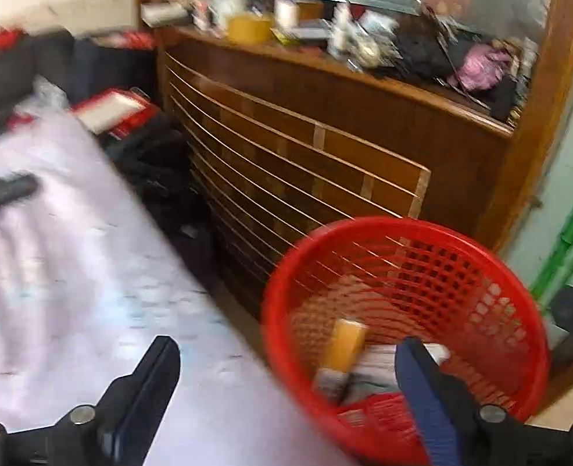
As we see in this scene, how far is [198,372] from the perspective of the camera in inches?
8.89

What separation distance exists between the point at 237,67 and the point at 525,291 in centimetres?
67.9

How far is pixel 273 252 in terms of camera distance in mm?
924

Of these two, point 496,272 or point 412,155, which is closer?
point 496,272

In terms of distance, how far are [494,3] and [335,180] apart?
44.1 centimetres

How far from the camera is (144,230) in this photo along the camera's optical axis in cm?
33.4

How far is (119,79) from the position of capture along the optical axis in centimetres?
110.1

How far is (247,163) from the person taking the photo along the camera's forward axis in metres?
0.84

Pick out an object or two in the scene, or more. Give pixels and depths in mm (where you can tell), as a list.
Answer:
- pale purple sheet (58, 296): 265 mm
- brown wooden cabinet (320, 162): 659 mm
- round red plastic mesh basket (455, 296)
- long orange cardboard box (343, 348): 308 mm

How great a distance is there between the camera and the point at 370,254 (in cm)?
32.3

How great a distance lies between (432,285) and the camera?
0.33 meters

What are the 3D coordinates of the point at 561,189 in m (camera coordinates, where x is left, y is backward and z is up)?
(-0.456, -0.461, 0.078)

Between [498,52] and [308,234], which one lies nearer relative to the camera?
[498,52]

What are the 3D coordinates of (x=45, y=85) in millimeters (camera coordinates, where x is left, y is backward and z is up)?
(912, -1042, 569)

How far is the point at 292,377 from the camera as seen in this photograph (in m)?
0.19

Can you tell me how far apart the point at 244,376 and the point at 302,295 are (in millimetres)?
77

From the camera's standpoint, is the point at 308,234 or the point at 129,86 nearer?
the point at 308,234

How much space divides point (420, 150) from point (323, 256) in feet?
1.00
